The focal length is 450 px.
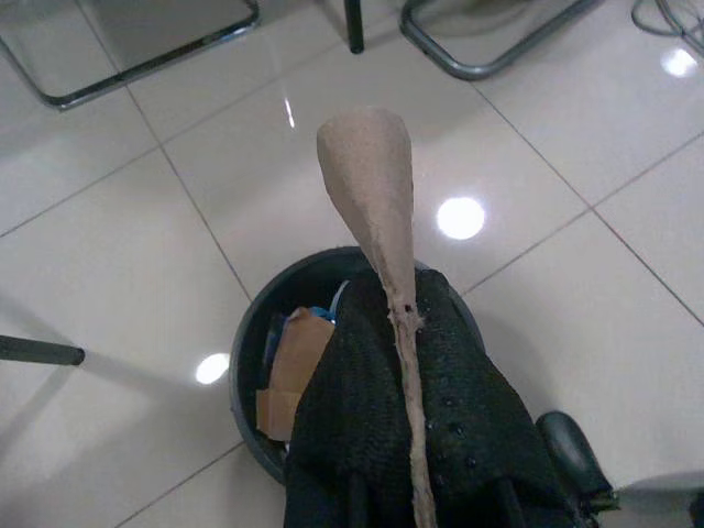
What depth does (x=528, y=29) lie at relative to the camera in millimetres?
852

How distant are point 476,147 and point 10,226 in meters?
0.836

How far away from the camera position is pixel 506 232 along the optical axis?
72.4cm

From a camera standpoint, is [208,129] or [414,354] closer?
[414,354]

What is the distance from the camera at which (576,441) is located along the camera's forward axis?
596 mm

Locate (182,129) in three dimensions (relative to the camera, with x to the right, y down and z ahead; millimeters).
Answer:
(-325, -249, 827)

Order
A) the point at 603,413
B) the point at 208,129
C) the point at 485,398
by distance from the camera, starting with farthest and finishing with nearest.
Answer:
1. the point at 208,129
2. the point at 603,413
3. the point at 485,398

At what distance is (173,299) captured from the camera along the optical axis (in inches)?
28.01

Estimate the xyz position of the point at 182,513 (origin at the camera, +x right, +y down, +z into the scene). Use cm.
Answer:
(-23.9, 34.1, 60.4)

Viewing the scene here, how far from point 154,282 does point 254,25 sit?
0.549 metres

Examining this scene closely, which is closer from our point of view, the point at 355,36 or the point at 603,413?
the point at 603,413

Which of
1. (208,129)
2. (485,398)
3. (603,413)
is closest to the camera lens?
(485,398)

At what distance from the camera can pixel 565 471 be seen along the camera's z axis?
0.587 m

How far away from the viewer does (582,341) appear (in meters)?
0.656

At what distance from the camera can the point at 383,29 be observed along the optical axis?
867mm

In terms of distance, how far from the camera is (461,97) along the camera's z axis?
2.664 feet

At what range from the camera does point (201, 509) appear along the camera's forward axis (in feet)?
1.980

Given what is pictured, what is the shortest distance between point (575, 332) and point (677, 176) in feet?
1.097

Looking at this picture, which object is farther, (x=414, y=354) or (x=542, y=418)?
(x=542, y=418)

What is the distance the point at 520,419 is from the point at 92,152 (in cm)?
94.7

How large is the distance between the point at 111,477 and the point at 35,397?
0.175 m

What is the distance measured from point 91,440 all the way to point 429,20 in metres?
0.924

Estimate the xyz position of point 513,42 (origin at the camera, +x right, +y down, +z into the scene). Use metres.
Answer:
(0.297, -0.420, 0.844)
